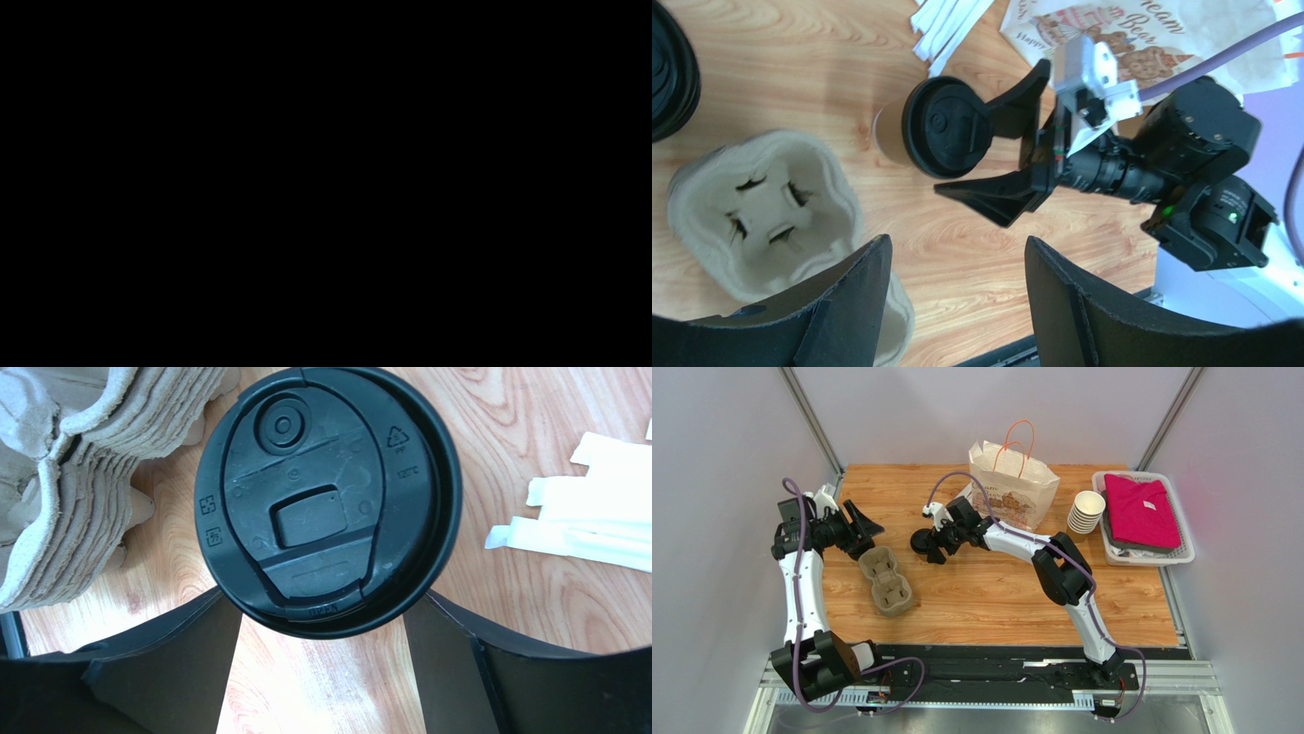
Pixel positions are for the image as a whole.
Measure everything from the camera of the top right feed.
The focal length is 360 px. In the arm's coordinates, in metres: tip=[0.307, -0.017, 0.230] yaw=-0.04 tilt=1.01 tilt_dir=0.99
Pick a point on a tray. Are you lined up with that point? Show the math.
Tray: at (762, 213)
Going straight down, the gripper lands at: (829, 212)
Offset right in the picture ≈ -0.042 m
Offset up in the picture ≈ -0.001 m
Picture right, in the arm's axes = (cos(yaw), sin(yaw)) = (cos(-0.04), sin(-0.04)) = (0.999, -0.040)
Picture up, in the arm's axes = (-sin(yaw), cos(yaw)) = (0.040, 0.999)
Move = offset right × picture right + offset up × picture up = -0.042 × (0.999, -0.040) + (-0.001) × (0.040, 0.999) = (-0.042, 0.001) m
Target = tip + move = (0.307, -0.017) + (-0.042, 0.001) = (0.265, -0.016) m
Length of the move = √((-0.042)² + 0.001²) = 0.042 m
Lined up (within 0.02 m)? 0.042 ≥ 0.02, so no
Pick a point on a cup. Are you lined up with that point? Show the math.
Cup: at (945, 127)
Going straight down, the gripper lands at: (829, 212)
Offset right in the picture ≈ 0.085 m
Offset up in the picture ≈ 0.068 m
Picture right, in the arm's axes = (cos(yaw), sin(yaw)) = (cos(-0.04), sin(-0.04)) = (0.999, -0.040)
Picture up, in the arm's axes = (-sin(yaw), cos(yaw)) = (0.040, 0.999)
Move = offset right × picture right + offset up × picture up = 0.085 × (0.999, -0.040) + 0.068 × (0.040, 0.999) = (0.088, 0.065) m
Target = tip + move = (0.307, -0.017) + (0.088, 0.065) = (0.395, 0.048) m
Length of the move = √(0.088² + 0.065²) = 0.109 m
Lined up (within 0.02 m)? 0.109 ≥ 0.02, so no
